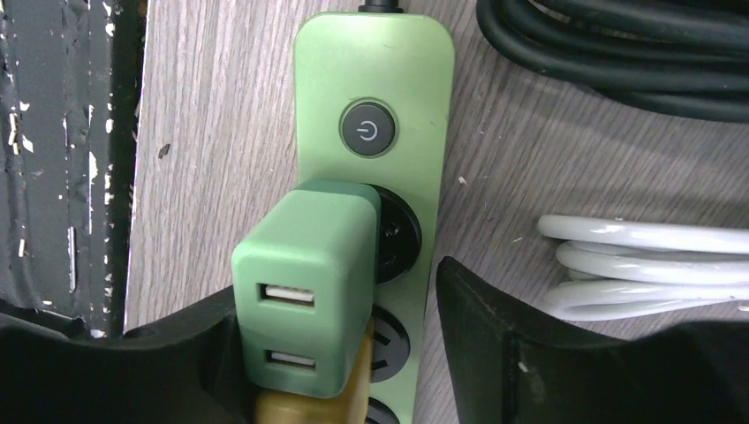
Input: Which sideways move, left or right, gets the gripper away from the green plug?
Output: right
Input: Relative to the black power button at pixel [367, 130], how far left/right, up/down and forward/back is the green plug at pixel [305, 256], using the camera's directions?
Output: left: 0.5 inches, then down: 1.3 inches, then back: 1.2 inches
